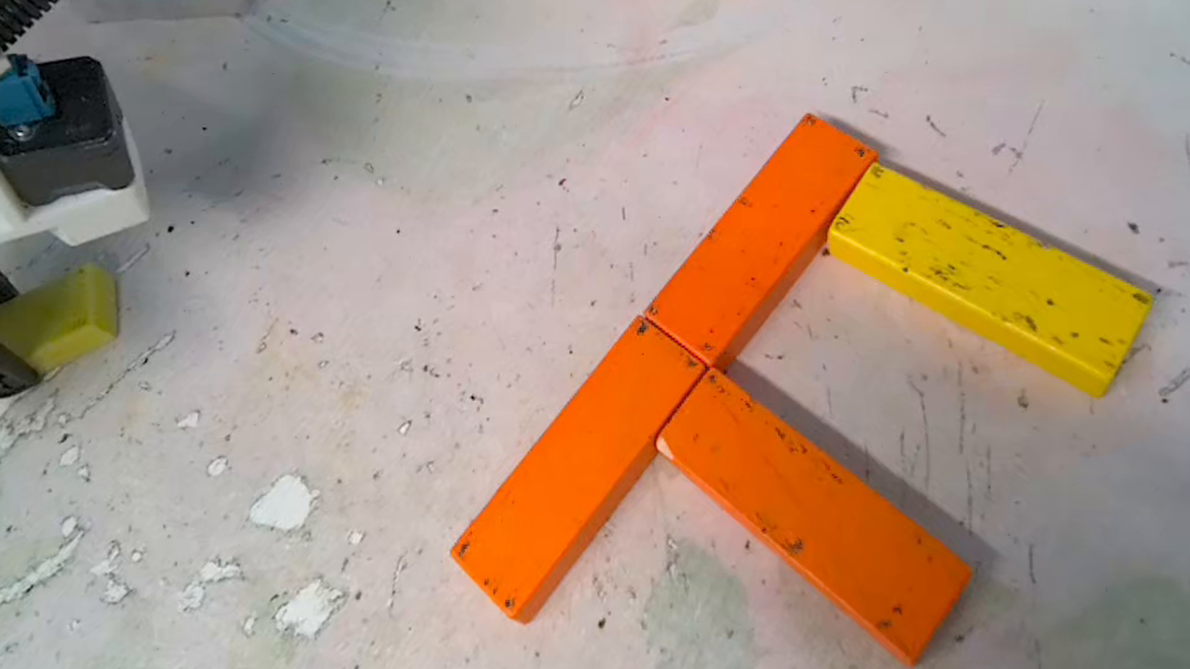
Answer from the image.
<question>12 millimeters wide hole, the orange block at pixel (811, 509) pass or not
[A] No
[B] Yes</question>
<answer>A</answer>
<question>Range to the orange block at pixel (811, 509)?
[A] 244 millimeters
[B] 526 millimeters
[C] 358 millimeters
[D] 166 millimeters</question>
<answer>A</answer>
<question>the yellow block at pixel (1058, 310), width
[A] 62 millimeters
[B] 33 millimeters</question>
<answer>B</answer>
